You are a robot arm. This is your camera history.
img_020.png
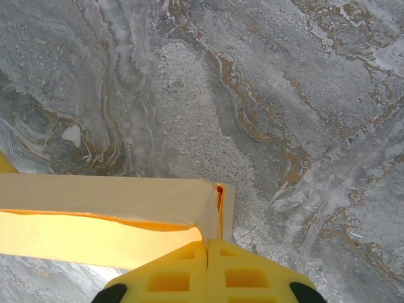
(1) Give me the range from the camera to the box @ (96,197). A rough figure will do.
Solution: ~108 mm.
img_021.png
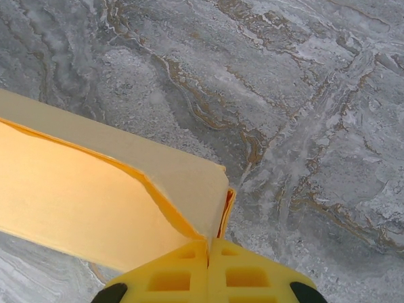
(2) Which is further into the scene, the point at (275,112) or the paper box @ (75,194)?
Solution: The point at (275,112).
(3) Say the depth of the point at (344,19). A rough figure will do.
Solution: ~265 mm.
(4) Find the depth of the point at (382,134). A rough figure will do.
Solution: ~227 mm.
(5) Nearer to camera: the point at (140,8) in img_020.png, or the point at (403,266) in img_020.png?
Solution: The point at (403,266) in img_020.png.
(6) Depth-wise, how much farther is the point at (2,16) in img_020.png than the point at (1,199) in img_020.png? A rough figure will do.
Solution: ~161 mm.
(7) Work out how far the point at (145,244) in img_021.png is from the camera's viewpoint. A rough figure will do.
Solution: ~91 mm.
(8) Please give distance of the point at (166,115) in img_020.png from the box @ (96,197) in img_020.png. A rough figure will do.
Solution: ~135 mm.
